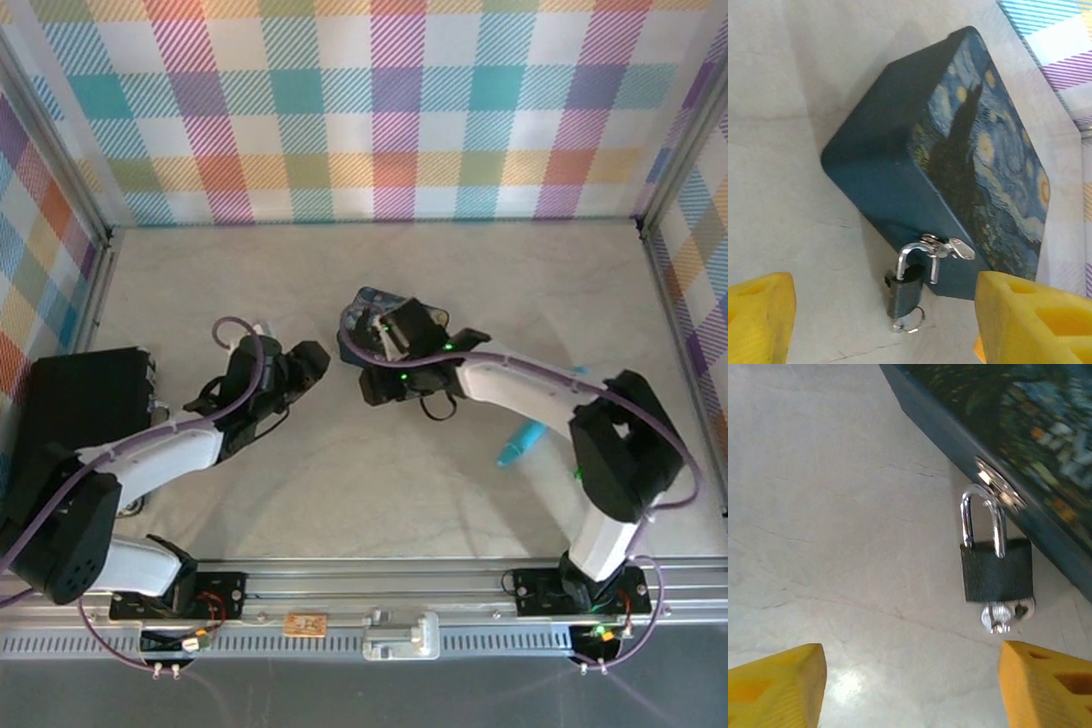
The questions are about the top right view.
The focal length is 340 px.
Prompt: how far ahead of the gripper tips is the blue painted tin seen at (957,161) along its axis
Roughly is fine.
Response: 4 in

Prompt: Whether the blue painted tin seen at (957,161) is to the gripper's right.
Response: yep

